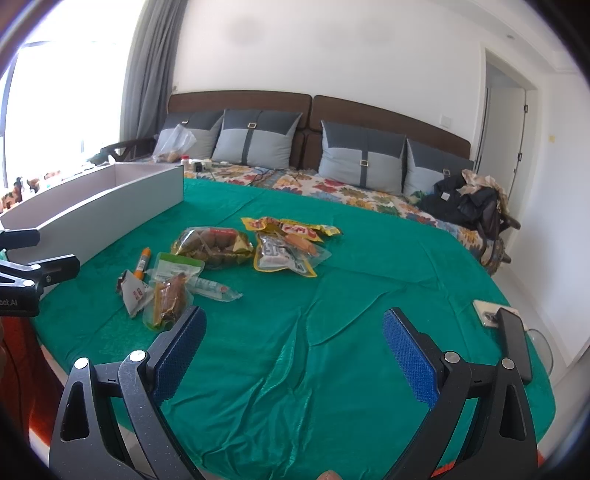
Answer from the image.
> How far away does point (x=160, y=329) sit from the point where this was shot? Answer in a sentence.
It's about 0.210 meters away.
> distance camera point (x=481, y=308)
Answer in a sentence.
Point (x=481, y=308) sits about 0.306 meters away.
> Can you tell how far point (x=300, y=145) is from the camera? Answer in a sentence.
The camera is 1.505 meters from point (x=300, y=145).
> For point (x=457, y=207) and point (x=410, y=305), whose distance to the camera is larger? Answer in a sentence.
It would be point (x=457, y=207).
